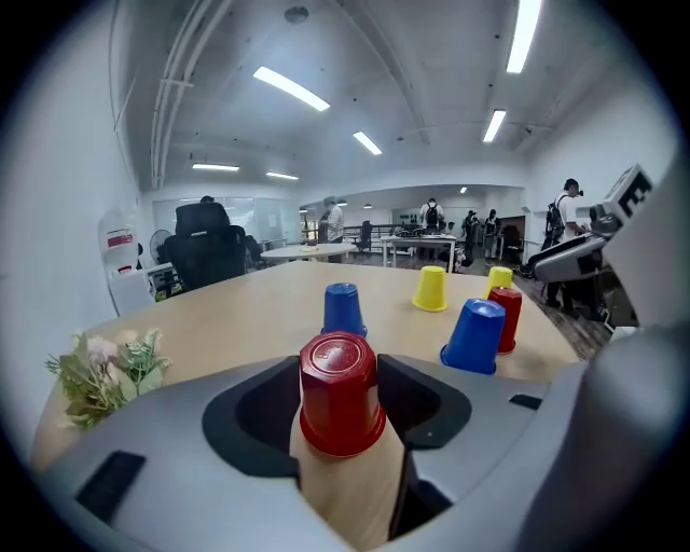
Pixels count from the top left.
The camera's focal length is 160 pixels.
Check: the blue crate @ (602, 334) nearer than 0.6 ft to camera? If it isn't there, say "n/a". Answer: n/a
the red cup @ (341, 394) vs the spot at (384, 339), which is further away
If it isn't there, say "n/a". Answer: the spot at (384, 339)
